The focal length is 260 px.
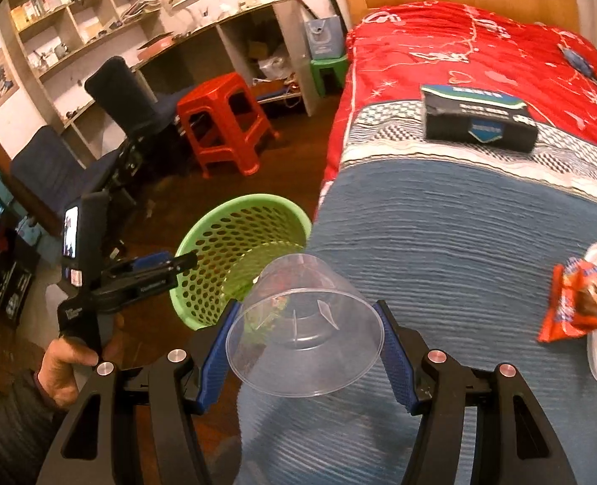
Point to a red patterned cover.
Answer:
[472, 43]

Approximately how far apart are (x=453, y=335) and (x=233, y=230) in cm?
45.6

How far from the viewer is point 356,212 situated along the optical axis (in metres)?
0.275

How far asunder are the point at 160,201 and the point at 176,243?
0.430 meters

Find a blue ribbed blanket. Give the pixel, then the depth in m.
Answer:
(451,261), 0.190 m

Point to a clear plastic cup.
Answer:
(304, 337)

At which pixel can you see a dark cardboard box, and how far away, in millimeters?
(478, 119), 244 millimeters

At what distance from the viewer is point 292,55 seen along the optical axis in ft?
3.822

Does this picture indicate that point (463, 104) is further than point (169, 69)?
No

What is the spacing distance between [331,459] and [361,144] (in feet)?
1.228

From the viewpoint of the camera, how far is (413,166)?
0.892 ft

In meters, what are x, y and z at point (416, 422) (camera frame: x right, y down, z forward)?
(0.077, 0.120, 0.128)

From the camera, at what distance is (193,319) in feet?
1.216

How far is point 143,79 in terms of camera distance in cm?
132.0

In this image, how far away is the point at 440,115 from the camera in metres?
0.267

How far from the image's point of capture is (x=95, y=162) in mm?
1090

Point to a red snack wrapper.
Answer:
(586, 299)

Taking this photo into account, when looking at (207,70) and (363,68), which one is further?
(207,70)

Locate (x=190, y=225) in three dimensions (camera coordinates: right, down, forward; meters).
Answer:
(-0.515, -0.077, 1.152)

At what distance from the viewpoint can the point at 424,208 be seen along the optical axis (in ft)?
0.756

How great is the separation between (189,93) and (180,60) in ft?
3.482

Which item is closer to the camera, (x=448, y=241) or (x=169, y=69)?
(x=448, y=241)
